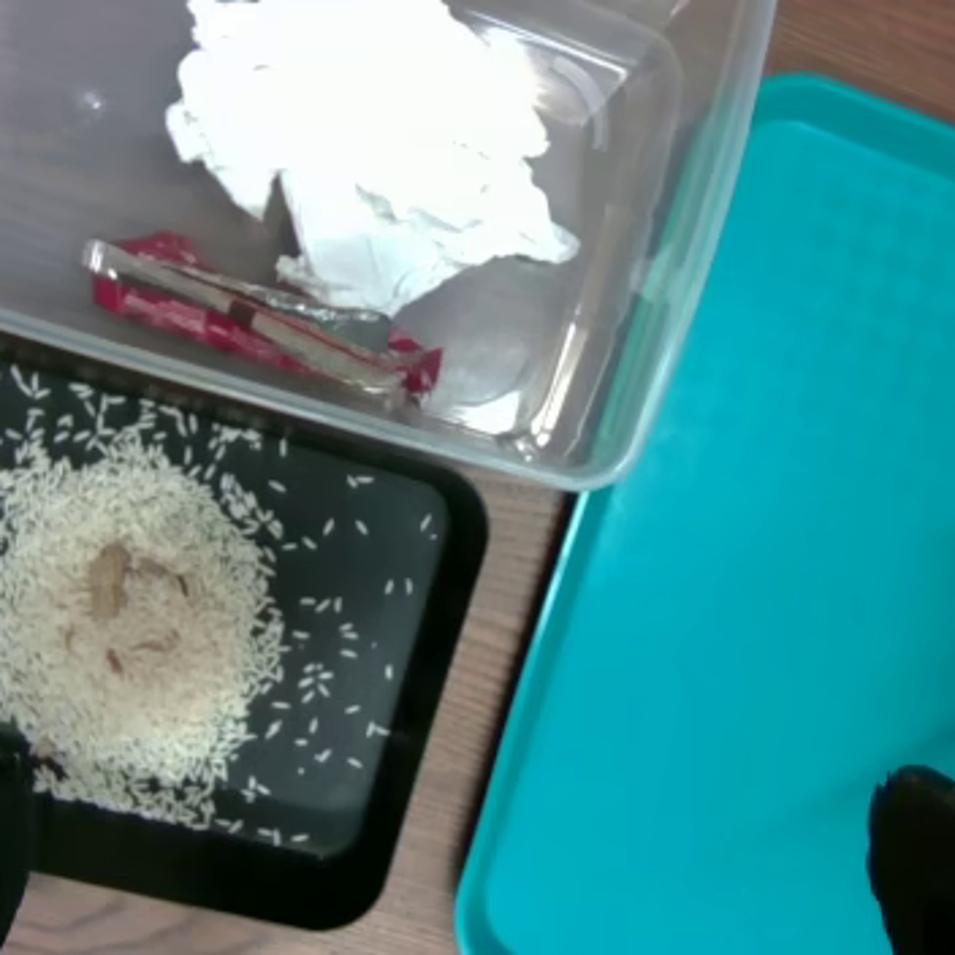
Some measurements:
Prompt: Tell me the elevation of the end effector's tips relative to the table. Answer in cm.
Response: 27.4 cm

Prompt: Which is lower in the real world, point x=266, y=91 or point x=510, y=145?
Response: Point x=510, y=145

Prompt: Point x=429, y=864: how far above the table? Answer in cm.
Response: 0.0 cm

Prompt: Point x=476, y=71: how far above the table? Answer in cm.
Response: 2.8 cm

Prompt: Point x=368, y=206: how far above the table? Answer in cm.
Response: 2.8 cm

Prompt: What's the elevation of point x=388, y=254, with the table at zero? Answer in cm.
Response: 2.4 cm

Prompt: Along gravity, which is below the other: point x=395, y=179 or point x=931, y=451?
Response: Point x=931, y=451

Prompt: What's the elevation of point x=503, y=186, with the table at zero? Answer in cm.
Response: 2.0 cm

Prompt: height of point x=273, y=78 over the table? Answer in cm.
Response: 4.4 cm

